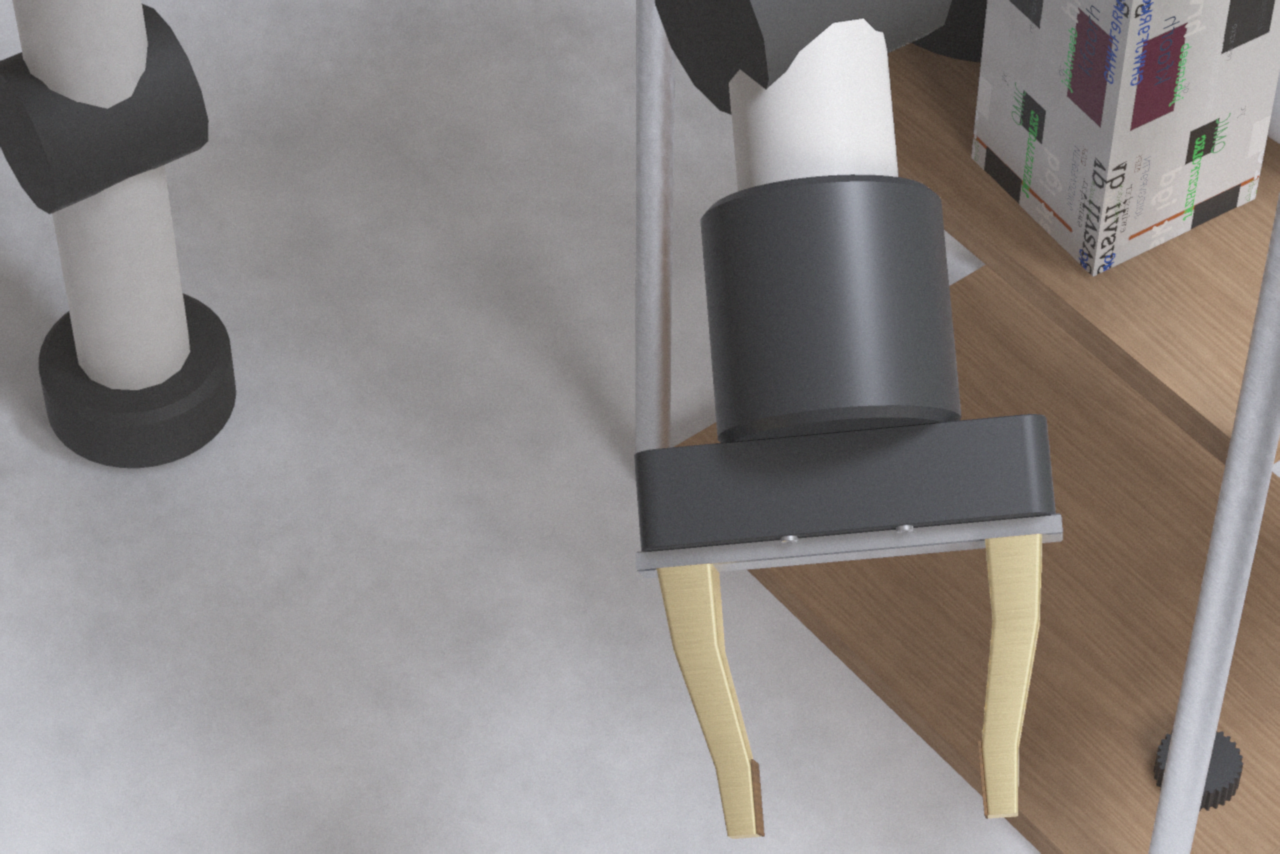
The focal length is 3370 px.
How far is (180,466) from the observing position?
1457 millimetres

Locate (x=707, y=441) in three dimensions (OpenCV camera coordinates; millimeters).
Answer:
(29, 6, 1450)

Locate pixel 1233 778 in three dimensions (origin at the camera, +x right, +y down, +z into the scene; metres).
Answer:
(0.232, 0.137, 1.316)

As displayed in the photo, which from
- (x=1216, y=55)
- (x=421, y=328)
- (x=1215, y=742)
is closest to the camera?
(x=1216, y=55)

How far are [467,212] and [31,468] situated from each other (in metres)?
0.242

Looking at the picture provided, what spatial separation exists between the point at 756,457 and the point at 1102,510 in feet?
1.519

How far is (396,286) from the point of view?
5.021 feet

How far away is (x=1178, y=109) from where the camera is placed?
109.1 centimetres

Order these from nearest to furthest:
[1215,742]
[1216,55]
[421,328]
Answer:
[1216,55]
[1215,742]
[421,328]

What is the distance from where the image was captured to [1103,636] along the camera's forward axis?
1.379 meters

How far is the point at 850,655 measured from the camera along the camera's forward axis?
1377 mm

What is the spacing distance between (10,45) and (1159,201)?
2.346ft

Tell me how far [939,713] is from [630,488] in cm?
18.1

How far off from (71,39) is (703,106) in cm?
40.4

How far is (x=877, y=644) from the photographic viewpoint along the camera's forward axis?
1376mm

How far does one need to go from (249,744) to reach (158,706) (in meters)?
0.043

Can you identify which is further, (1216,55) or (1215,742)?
(1215,742)

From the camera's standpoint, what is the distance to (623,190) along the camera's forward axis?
157.3 centimetres

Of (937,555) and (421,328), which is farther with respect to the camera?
(421,328)

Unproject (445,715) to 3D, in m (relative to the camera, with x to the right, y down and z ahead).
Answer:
(-0.079, 0.117, 1.367)

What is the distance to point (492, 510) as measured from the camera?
144.1cm

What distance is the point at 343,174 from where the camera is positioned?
1580 mm

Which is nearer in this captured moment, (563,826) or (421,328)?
(563,826)
